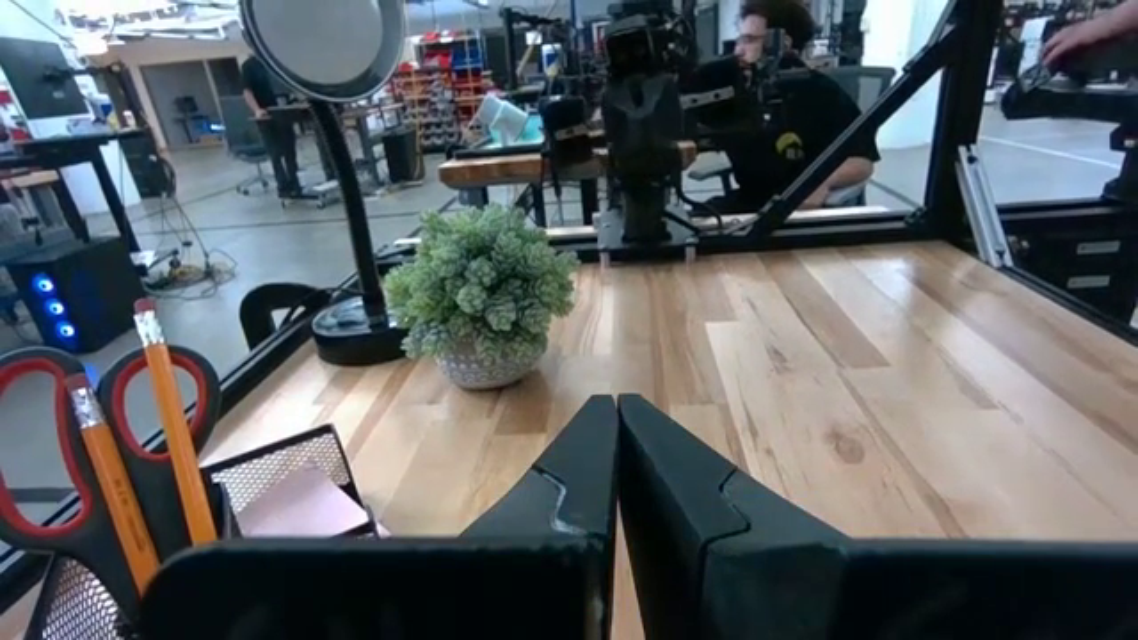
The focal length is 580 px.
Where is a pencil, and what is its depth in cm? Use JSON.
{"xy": [171, 409], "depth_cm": 21.2}
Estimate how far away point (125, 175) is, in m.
4.24
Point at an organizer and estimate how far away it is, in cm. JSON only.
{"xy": [246, 479], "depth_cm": 32.8}
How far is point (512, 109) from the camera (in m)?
1.96
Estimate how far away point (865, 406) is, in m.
0.40
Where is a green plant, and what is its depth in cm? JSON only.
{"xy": [480, 294], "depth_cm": 39.6}
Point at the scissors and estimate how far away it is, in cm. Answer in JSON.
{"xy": [84, 539], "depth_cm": 19.9}
